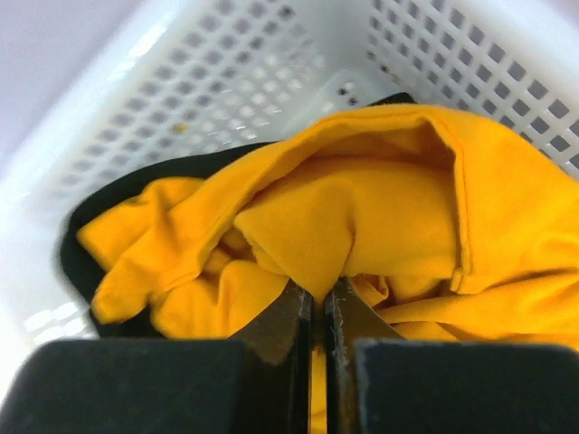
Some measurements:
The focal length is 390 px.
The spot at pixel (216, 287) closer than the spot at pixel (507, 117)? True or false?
false

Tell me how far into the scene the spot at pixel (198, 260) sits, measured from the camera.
19.0 centimeters

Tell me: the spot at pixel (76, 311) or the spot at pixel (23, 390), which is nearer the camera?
the spot at pixel (23, 390)

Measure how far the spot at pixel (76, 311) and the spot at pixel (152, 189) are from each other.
7.6 centimeters

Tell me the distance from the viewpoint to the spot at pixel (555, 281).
11.8 centimeters

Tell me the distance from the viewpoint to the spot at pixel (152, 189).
20.8 centimeters

